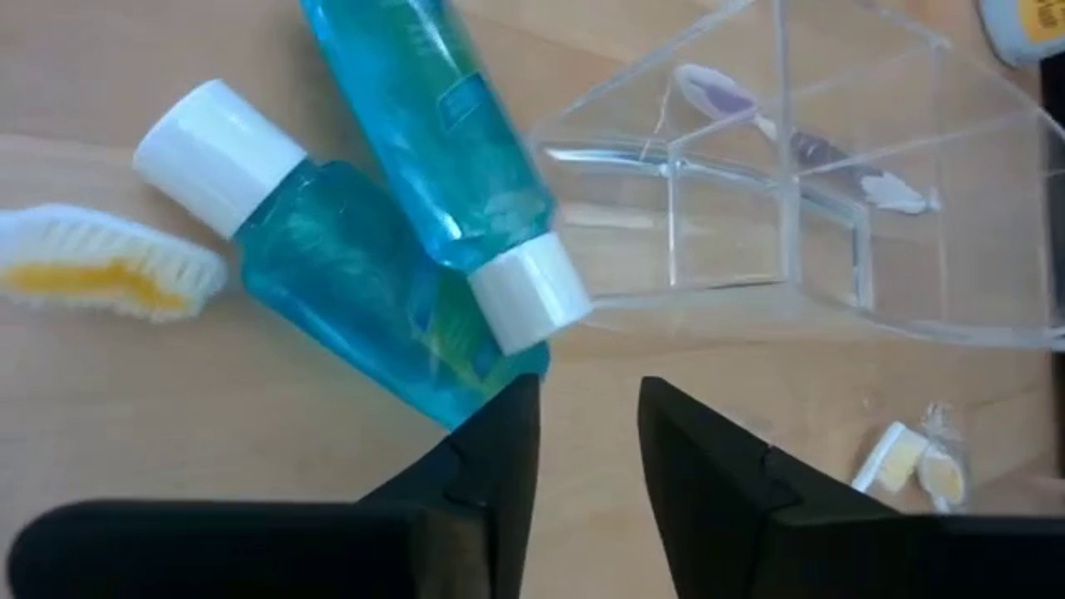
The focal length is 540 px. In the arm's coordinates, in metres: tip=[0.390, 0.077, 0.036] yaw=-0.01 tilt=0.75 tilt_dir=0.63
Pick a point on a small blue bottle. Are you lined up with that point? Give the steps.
Small blue bottle: at (341, 272)
Going straight down, the gripper lands at: (480, 385)
Gap right in the image ≈ -0.042 m
Gap up in the image ≈ 0.025 m
Image right, in the arm's axes = (cos(yaw), sin(yaw)) = (cos(-0.01), sin(-0.01)) = (1.000, -0.010)
Image up, in the arm's axes = (-sin(yaw), cos(yaw)) = (0.010, 1.000)
Move = gap right × image right + gap up × image up = -0.042 × (1.000, -0.010) + 0.025 × (0.010, 1.000) = (-0.042, 0.025) m
Goal = tip + move = (0.390, 0.077) + (-0.042, 0.025) = (0.348, 0.102) m
Distance to move = √((-0.042)² + 0.025²) = 0.049 m
Lined up (within 0.02 m)? 0.049 ≥ 0.02, so no
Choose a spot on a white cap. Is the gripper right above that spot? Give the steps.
White cap: at (217, 157)
Going straight down, the gripper lands at: (480, 385)
Gap right in the image ≈ -0.064 m
Gap up in the image ≈ 0.044 m
Image right, in the arm's axes = (cos(yaw), sin(yaw)) = (cos(-0.01), sin(-0.01)) = (1.000, -0.010)
Image up, in the arm's axes = (-sin(yaw), cos(yaw)) = (0.010, 1.000)
Move = gap right × image right + gap up × image up = -0.064 × (1.000, -0.010) + 0.044 × (0.010, 1.000) = (-0.064, 0.045) m
Goal = tip + move = (0.390, 0.077) + (-0.064, 0.045) = (0.326, 0.122) m
Distance to move = √((-0.064)² + 0.045²) = 0.078 m
Lined up (within 0.02 m)? 0.078 ≥ 0.02, so no
